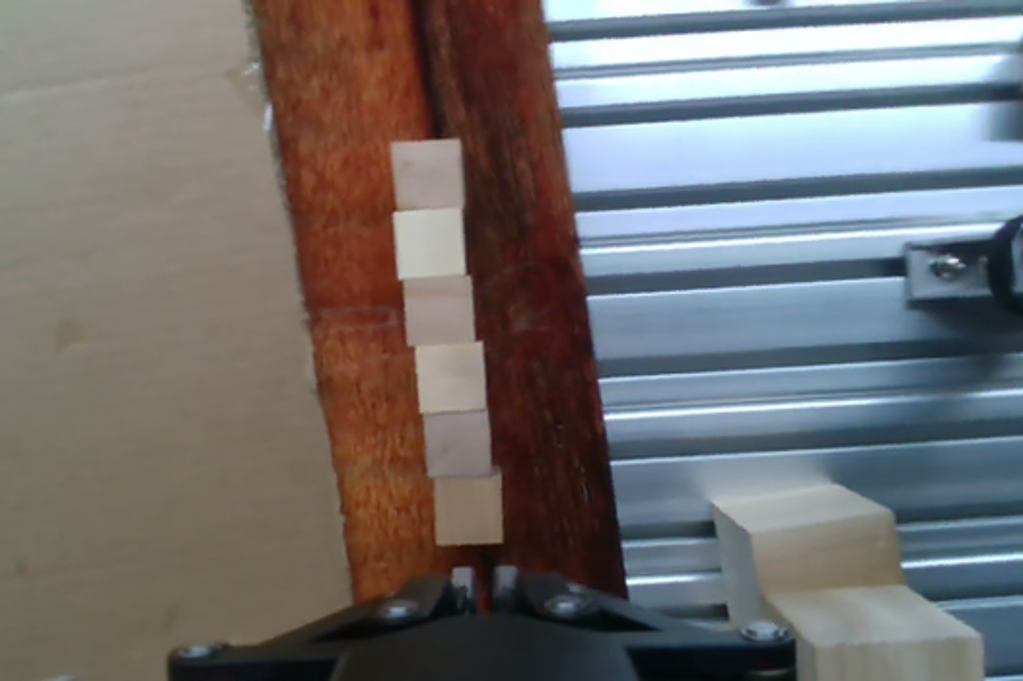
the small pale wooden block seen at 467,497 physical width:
28 mm
